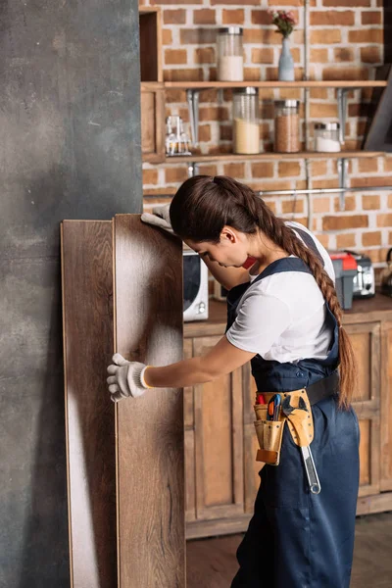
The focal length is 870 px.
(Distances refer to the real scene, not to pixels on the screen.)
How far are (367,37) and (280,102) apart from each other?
594 millimetres

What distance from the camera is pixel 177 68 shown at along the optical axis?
3777 millimetres

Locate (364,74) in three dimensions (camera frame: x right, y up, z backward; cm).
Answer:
(78, 102, -404)

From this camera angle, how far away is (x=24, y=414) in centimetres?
241

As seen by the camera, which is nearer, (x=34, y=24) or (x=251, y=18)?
(x=34, y=24)

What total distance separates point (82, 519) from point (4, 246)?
0.81 metres

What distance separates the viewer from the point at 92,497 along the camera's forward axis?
97.6 inches

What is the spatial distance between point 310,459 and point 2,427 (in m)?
0.85

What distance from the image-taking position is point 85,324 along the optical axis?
2410 mm

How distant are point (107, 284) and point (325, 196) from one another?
1902 millimetres

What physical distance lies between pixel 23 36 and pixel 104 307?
29.7 inches

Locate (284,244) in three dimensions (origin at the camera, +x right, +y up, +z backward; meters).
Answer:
(0.22, 0.12, -2.15)

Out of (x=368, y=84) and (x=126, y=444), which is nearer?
(x=126, y=444)

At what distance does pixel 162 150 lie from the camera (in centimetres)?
347

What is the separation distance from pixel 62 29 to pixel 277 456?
1.24 metres

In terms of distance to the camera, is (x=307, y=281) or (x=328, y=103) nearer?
(x=307, y=281)

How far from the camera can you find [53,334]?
7.90 feet

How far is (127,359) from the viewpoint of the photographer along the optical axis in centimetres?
237

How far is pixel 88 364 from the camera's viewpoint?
2.43 m

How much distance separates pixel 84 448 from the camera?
246 cm

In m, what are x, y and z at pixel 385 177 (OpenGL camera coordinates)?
(0.91, 0.56, -4.16)
